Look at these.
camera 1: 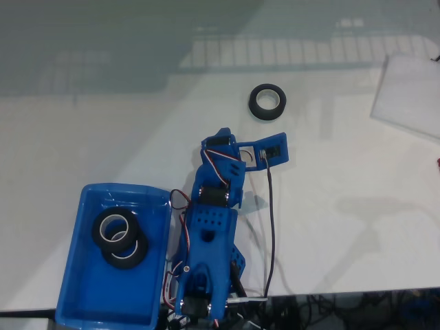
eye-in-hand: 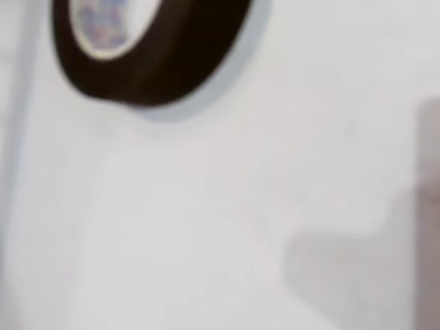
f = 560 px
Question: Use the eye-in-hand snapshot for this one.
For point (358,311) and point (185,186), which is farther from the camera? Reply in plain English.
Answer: Of point (358,311) and point (185,186), the more remote from the camera is point (185,186).

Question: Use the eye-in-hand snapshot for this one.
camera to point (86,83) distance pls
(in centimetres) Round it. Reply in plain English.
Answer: The z-distance from the camera to point (86,83) is 14 cm.

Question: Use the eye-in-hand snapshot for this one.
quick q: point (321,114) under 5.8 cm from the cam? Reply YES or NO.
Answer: NO

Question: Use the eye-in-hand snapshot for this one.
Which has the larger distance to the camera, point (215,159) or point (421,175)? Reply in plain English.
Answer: From the camera's viewpoint, the farther of point (215,159) and point (421,175) is point (215,159).

